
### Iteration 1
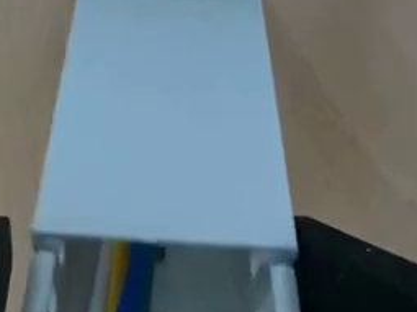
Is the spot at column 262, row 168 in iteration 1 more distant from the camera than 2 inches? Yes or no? yes

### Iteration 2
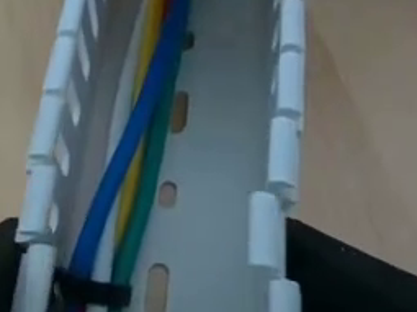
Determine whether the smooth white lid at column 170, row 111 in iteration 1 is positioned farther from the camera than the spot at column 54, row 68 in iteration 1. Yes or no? no
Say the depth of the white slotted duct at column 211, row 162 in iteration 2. Roughly 5.4 inches.
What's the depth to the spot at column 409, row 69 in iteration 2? 6.4 inches, roughly.
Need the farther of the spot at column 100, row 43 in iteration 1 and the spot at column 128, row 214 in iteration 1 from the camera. It would be the spot at column 100, row 43 in iteration 1.
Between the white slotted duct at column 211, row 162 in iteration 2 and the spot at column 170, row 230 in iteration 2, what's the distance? The distance is about 0.8 inches.
